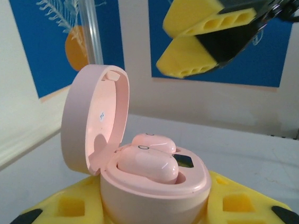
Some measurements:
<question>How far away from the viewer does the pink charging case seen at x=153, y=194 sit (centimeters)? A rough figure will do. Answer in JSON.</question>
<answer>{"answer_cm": 6}</answer>
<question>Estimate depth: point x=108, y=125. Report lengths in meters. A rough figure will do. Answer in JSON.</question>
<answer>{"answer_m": 0.10}</answer>
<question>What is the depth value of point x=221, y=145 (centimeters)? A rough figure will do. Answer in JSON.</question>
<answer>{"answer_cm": 58}</answer>
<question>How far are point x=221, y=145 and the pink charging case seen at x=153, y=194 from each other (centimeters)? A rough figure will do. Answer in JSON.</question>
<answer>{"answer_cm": 56}</answer>
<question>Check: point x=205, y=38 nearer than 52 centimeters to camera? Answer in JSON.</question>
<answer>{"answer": true}</answer>
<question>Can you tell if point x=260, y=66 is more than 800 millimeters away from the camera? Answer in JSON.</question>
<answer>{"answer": false}</answer>
